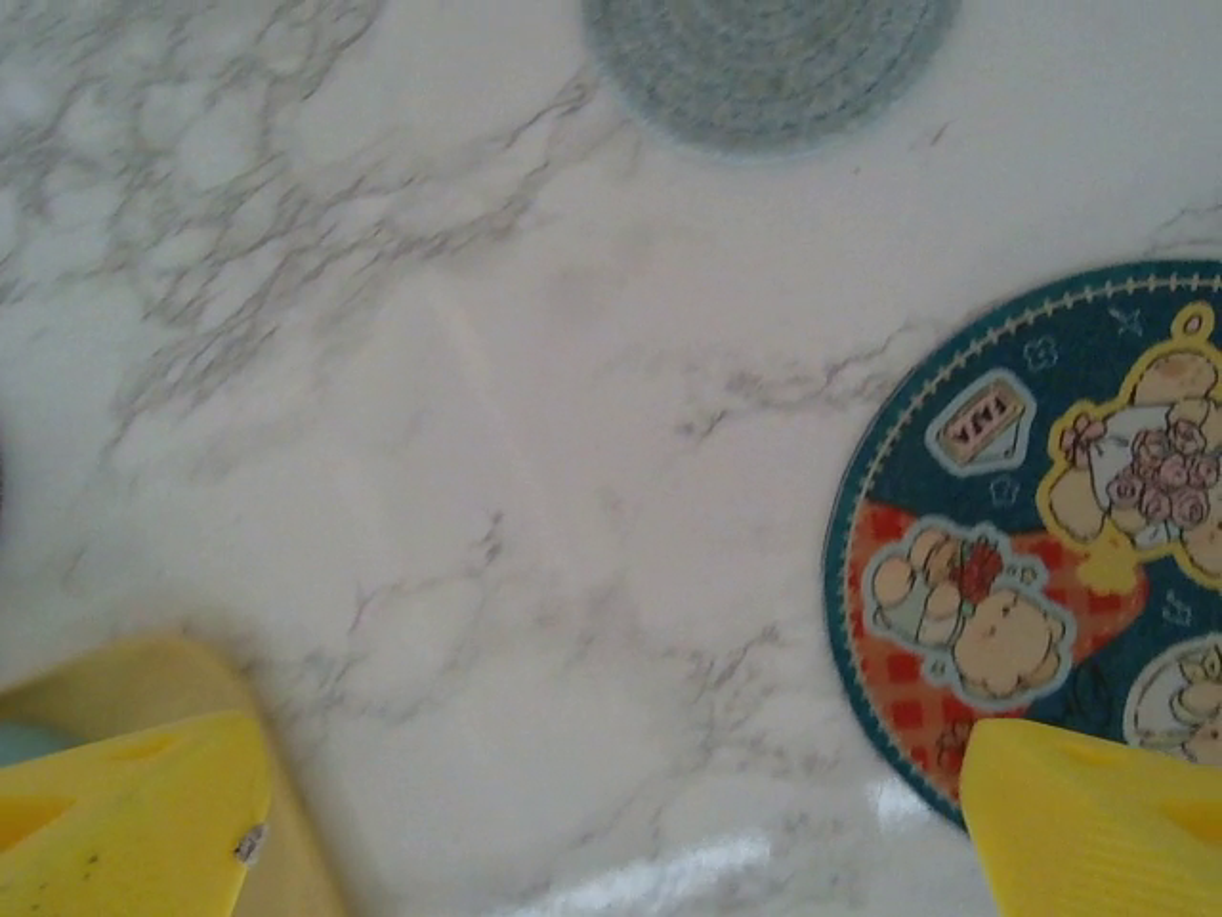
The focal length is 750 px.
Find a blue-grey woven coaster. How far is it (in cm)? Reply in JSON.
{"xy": [739, 77], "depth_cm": 21.5}
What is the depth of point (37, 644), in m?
0.265
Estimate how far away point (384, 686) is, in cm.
24.9
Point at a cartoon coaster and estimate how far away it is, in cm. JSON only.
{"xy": [1024, 553], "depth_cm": 21.8}
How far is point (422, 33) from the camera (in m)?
0.228
